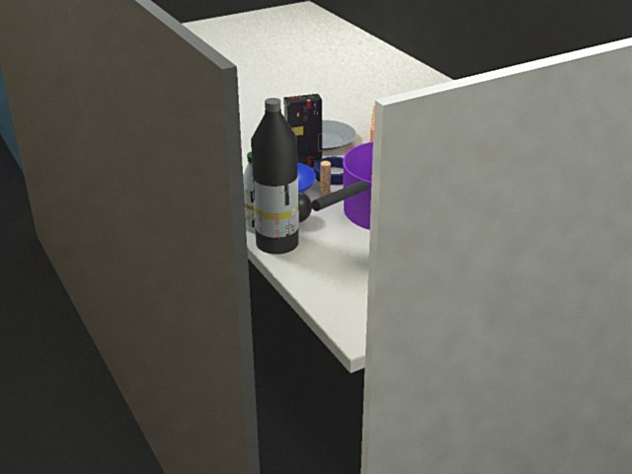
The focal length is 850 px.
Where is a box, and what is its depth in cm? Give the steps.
Location: (305, 125)
Endpoints: (302, 95), (302, 163)
Size in the image = 163 - 95 = 68 px
Real size ~ 16.3 cm
Depth = focal length * real size / size in the image = 850 * 16.3 / 68 = 203.8 cm
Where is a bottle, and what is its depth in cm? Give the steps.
Location: (275, 182)
Endpoints: (253, 176), (297, 175)
Size in the image = sqrt((297 - 253)**2 + (176 - 175)**2) = 44 px
Real size ~ 8.5 cm
Depth = focal length * real size / size in the image = 850 * 8.5 / 44 = 164.2 cm
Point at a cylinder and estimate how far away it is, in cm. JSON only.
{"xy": [325, 178], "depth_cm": 187.4}
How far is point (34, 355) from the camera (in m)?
2.461
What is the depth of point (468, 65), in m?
2.377
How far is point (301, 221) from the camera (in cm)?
178.7
